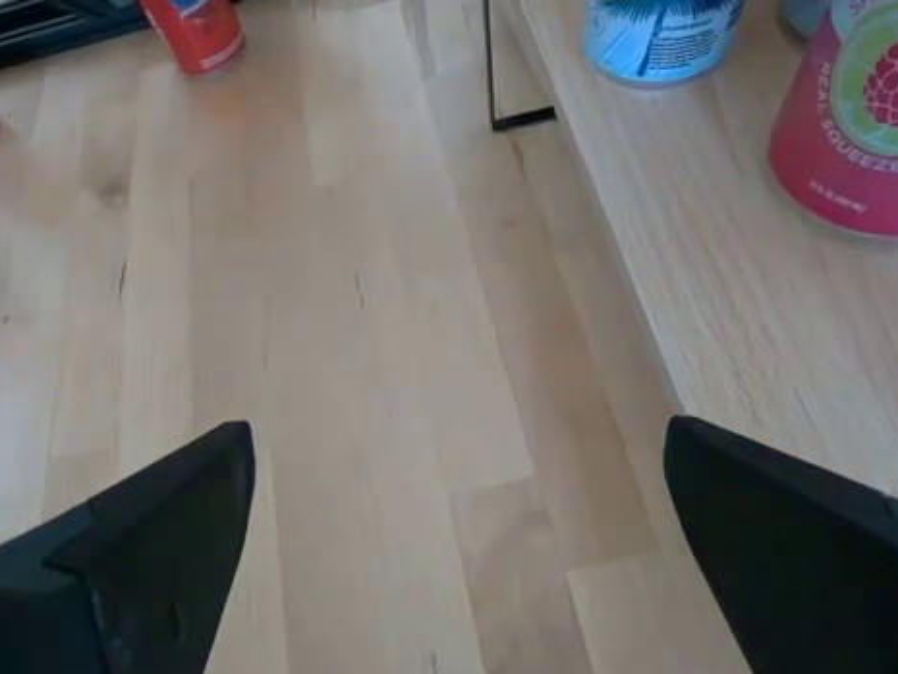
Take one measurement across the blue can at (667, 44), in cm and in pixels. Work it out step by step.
Real span ≈ 5.2 cm
Edges: (584, 44), (730, 44)
Apparent span = 730 - 584 = 146 px
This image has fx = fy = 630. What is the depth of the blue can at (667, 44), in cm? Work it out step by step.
Depth = focal length * real span / apparent span = 630 * 5.2 / 146 = 22.4 cm
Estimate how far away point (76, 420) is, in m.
0.386
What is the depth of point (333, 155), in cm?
45.3
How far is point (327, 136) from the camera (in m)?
0.464
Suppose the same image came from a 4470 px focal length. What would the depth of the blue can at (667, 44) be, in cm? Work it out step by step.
Depth = focal length * real span / apparent span = 4470 * 5.2 / 146 = 159.2 cm
